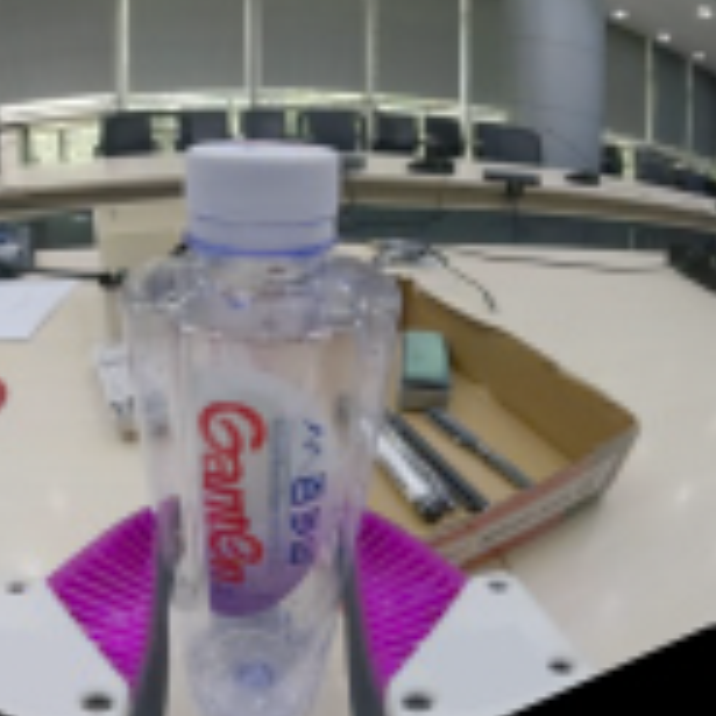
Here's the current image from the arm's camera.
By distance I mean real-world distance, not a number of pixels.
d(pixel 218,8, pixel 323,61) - 129 cm
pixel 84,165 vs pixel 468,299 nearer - Pixel 468,299
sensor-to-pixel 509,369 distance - 46 cm
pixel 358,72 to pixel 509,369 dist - 562 cm
